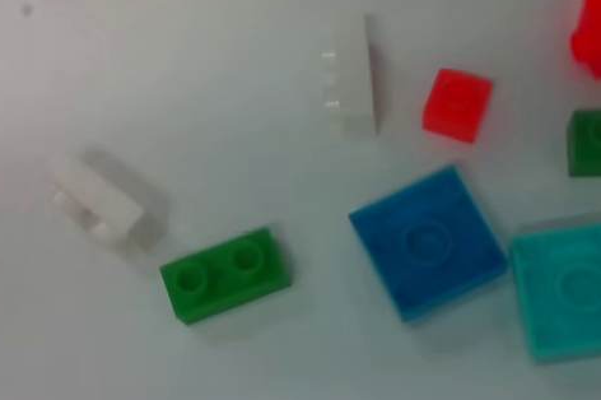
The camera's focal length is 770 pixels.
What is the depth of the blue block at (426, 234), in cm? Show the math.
Actual span ≈ 3.3 cm
Edge pixels: (403, 190), (458, 296)
Apparent span = √((458 - 403)² + (296 - 190)²) = 119 px
Distance = focal length · actual span / apparent span = 770 · 3.3 / 119 = 21.4 cm
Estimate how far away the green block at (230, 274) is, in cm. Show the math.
Actual span ≈ 3.2 cm
Edge pixels: (170, 297), (282, 255)
Apparent span = √((282 - 170)² + (297 - 255)²) = 120 px
Distance = focal length · actual span / apparent span = 770 · 3.2 / 120 = 20.5 cm
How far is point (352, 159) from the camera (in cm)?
22.4
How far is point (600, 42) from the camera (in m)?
0.21
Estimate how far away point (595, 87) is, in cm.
22.6
